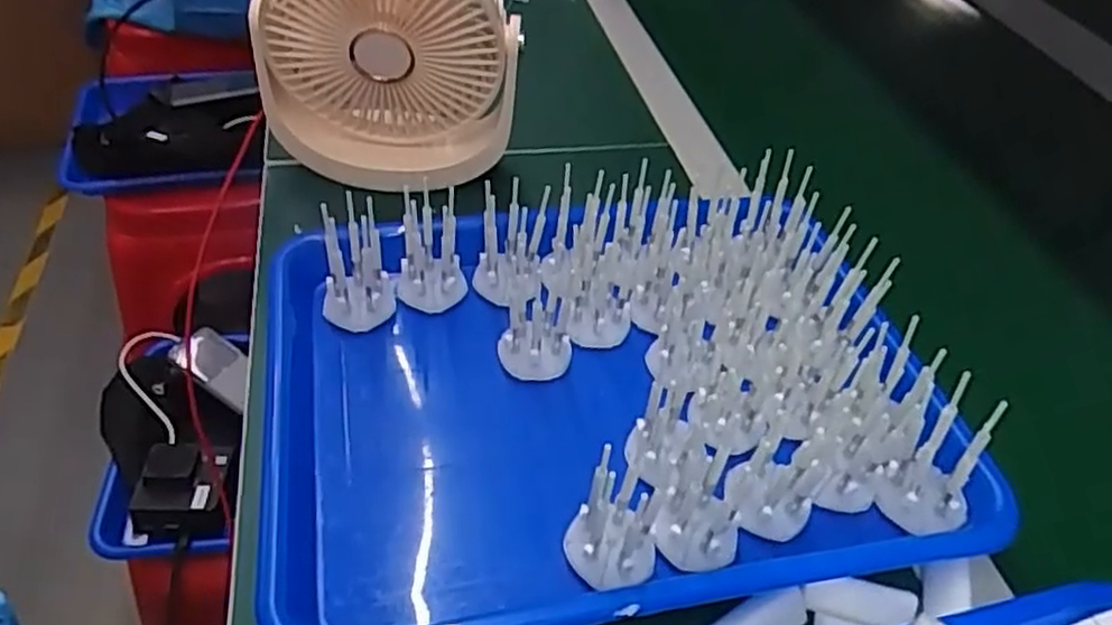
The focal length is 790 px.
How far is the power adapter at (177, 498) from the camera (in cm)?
70.0
